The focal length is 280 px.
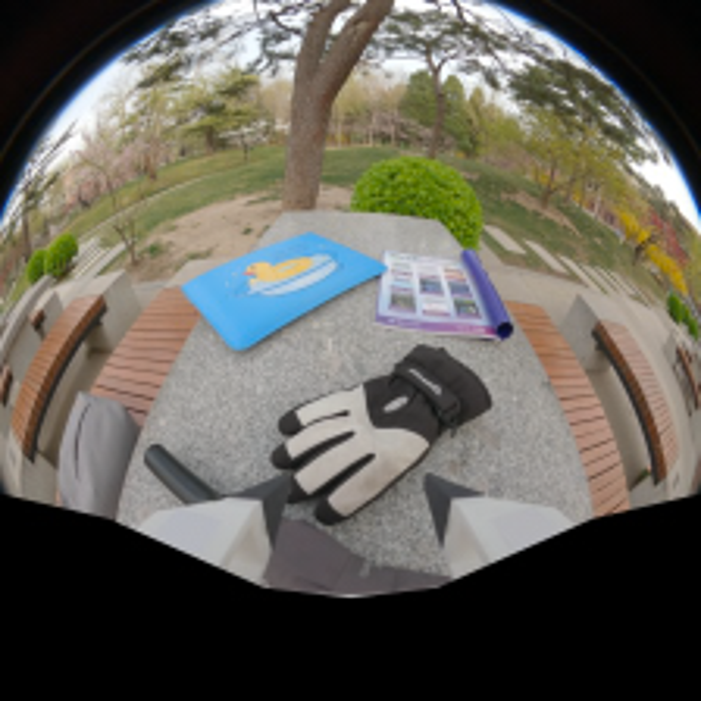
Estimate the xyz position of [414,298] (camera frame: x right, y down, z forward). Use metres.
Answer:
(0.114, -0.095, 0.471)

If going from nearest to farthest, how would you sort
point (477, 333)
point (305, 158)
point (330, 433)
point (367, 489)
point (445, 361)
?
point (367, 489)
point (330, 433)
point (445, 361)
point (477, 333)
point (305, 158)

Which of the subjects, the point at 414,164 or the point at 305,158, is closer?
the point at 414,164

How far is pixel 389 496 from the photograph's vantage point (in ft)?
0.781

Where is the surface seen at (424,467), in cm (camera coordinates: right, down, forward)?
(7.6, 12.0, 26.0)

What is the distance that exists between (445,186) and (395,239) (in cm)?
118.8

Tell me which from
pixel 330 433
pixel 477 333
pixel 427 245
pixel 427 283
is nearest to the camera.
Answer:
pixel 330 433

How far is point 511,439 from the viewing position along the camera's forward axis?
28.2cm

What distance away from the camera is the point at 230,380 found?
0.333 metres

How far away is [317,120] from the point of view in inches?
73.97

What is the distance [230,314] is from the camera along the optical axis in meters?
0.392

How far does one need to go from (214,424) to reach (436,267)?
0.534 meters

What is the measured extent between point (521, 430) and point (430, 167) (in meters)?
1.798

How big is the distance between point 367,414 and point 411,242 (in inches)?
23.05

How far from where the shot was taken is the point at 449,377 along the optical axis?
28.7 centimetres

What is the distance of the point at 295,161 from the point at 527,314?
2501 mm

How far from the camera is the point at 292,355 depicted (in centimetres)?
36.9

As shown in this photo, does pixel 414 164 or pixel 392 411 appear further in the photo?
pixel 414 164

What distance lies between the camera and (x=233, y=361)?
1.167 ft

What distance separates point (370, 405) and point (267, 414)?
0.393 feet

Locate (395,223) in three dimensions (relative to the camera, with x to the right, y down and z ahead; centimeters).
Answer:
(15.1, -43.0, 83.4)

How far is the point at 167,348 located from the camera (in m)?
0.862

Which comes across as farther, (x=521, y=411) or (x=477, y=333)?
(x=477, y=333)
